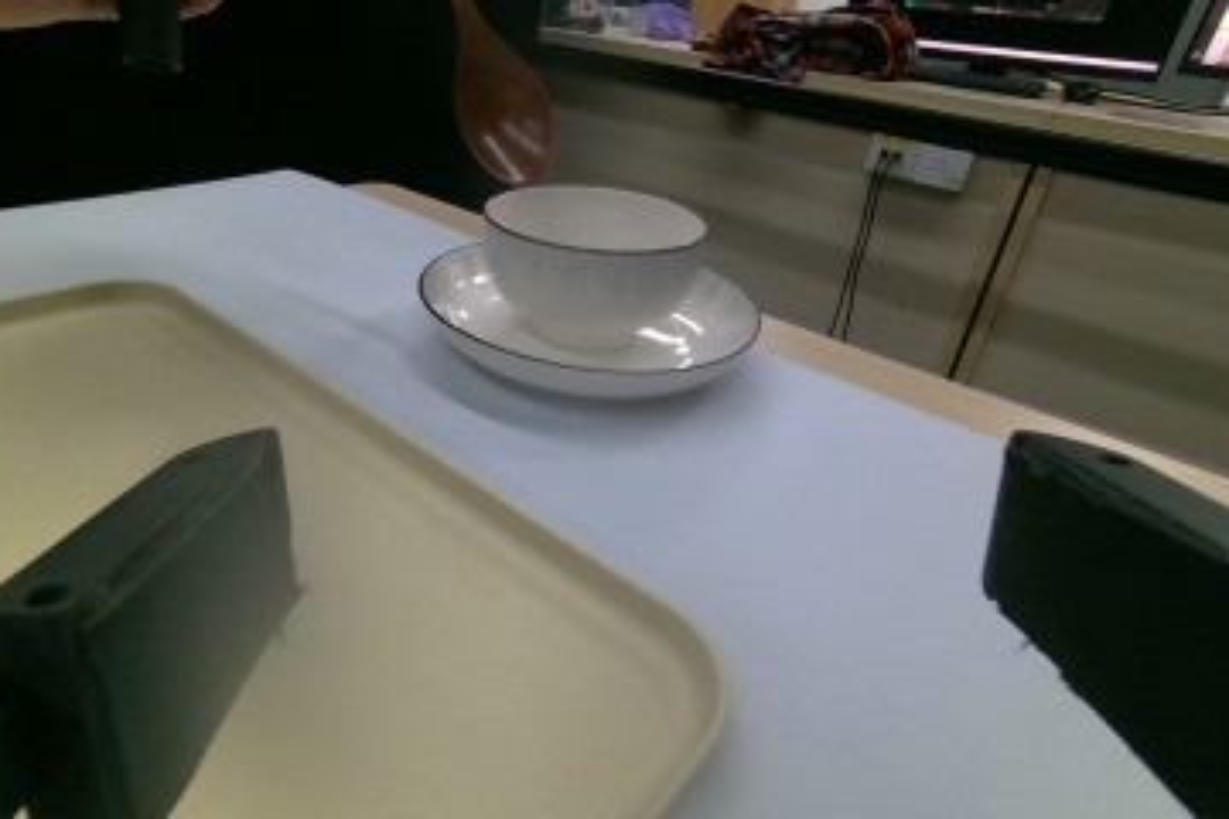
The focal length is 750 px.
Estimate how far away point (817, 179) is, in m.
1.43
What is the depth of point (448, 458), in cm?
28.0
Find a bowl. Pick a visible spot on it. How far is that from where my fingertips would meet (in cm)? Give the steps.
Where the fingertips would meet: pixel (631, 452), depth ≈ 11.2 cm
Bowl: pixel (592, 288), depth ≈ 33.9 cm
Ahead = object depth - fingertip depth = 33.9 - 11.2 = 22.7 cm
Right of the fingertips ≈ 0.0 cm
Down from the fingertips ≈ -6.1 cm
Straight-line distance = sqrt(ahead^2 + right^2 + down^2) = sqrt(22.7^2 + 0.0^2 + (-6.1)^2) = 23.5 cm
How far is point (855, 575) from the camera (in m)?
0.27
